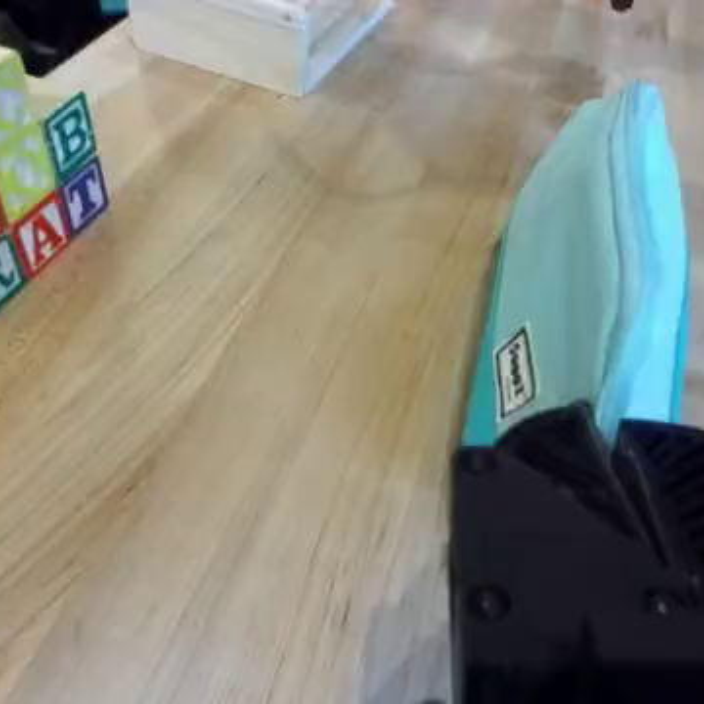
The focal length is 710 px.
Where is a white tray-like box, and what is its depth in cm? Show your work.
Pixel: (270, 42)
Edge pixels: (141, 47), (352, 47)
Apparent size = 352 - 141 = 211 px
True size ~ 13.1 cm
Depth = focal length * true size / apparent size = 710 * 13.1 / 211 = 44.1 cm
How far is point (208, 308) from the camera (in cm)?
30.7
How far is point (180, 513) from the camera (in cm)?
24.3
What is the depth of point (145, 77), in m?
0.421
